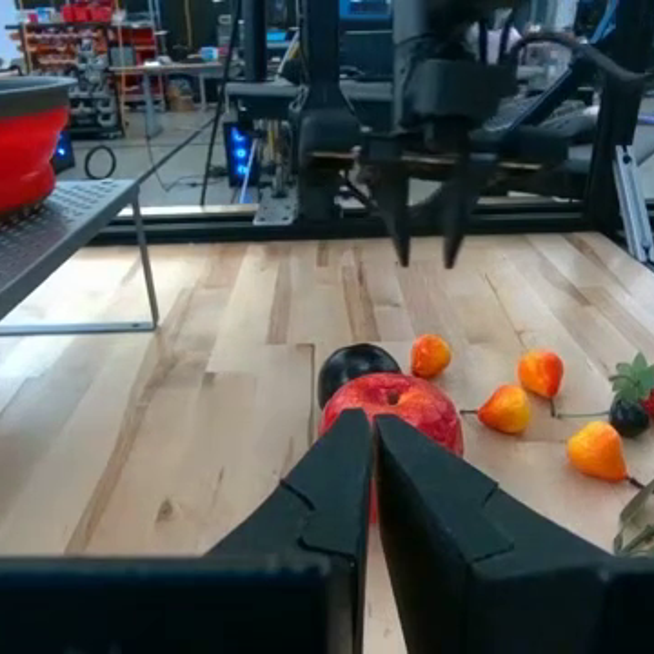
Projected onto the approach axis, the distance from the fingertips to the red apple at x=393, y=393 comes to 19.7 centimeters.
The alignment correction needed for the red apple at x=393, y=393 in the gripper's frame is 3.2 centimeters to the right and 8.6 centimeters down.
